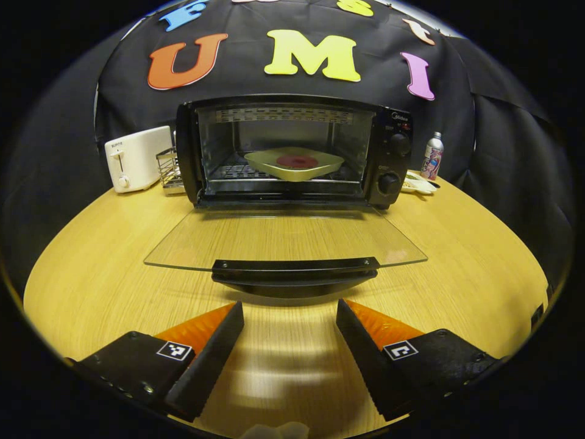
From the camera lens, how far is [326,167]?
279mm

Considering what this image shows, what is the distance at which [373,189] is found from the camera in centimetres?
26.1

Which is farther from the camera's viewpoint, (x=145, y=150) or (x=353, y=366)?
(x=145, y=150)

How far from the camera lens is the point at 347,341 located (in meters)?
0.11

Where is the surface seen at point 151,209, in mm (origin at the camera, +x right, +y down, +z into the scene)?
(-254, -22, 284)

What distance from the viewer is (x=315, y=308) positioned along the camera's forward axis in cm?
15.3

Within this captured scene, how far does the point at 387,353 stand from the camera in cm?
6.1

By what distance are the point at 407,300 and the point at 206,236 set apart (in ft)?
0.81

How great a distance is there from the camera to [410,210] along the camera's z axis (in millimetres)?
310

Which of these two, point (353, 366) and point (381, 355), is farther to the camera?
point (353, 366)

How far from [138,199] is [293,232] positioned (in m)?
0.34

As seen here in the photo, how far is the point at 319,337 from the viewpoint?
0.418 ft

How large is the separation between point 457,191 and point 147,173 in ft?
2.78

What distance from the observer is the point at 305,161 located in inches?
12.22

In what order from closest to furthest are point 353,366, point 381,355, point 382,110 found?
point 381,355
point 353,366
point 382,110

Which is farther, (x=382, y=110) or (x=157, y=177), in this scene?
(x=157, y=177)

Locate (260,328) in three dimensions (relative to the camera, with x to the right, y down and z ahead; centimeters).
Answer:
(-2.6, 10.0, 13.3)

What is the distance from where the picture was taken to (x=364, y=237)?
0.24 meters

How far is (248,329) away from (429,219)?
1.107 ft

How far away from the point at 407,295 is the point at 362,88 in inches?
26.94

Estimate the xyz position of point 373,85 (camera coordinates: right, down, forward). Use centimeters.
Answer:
(28.1, -53.2, 47.5)

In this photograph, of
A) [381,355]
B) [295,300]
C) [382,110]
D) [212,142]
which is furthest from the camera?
[212,142]

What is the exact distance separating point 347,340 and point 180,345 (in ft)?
0.35
